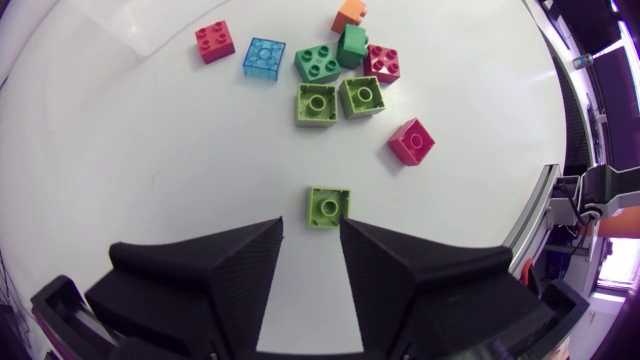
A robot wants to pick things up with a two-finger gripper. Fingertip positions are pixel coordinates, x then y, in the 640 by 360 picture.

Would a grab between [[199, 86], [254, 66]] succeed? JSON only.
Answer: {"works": false, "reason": "misses"}

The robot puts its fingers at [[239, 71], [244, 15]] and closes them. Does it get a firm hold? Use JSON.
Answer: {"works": false, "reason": "slips"}

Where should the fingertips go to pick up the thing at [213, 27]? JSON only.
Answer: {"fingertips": [[190, 55], [241, 34]]}

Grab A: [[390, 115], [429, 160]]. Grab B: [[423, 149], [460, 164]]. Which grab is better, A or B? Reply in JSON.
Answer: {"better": "A", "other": "finger_hits_object"}

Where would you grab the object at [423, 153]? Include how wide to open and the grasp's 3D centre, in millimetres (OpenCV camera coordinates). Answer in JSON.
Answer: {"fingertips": [[385, 162], [426, 127]], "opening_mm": 63, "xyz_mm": [94, -19, 205]}

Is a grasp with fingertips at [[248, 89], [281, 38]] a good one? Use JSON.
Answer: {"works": true}

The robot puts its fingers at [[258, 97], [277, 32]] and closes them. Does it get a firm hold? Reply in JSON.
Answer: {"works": true}

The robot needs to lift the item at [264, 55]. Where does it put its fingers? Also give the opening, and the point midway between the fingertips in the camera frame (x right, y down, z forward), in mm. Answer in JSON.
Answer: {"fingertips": [[256, 95], [274, 32]], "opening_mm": 70, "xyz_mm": [-41, -94, 191]}

